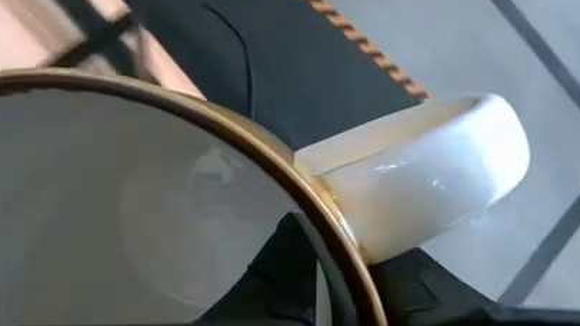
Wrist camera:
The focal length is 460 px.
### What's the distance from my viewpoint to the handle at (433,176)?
9 cm

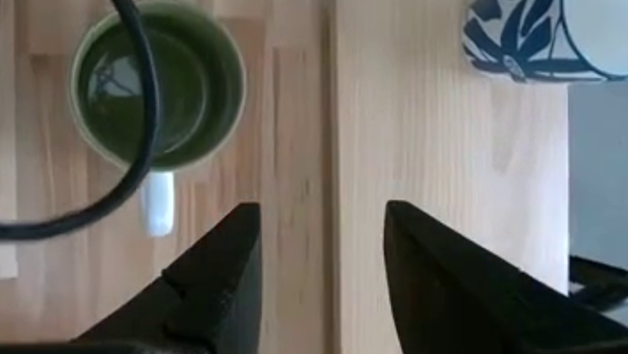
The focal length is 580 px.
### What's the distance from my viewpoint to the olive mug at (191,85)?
39 cm

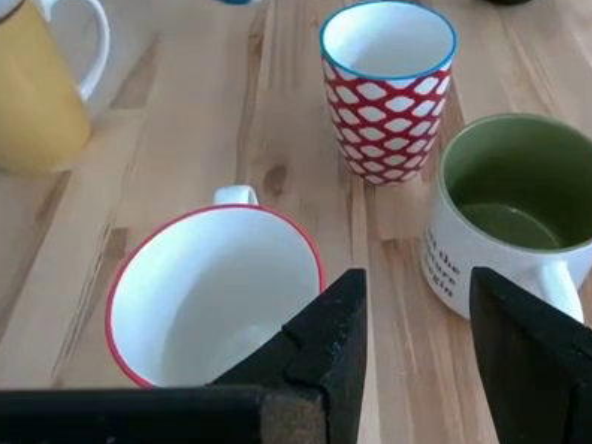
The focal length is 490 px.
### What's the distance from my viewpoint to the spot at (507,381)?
8 cm

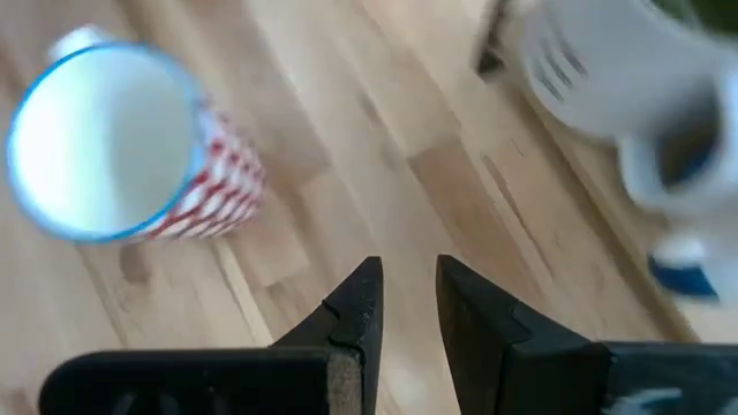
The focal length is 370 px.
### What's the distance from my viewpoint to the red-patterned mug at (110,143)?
18 cm

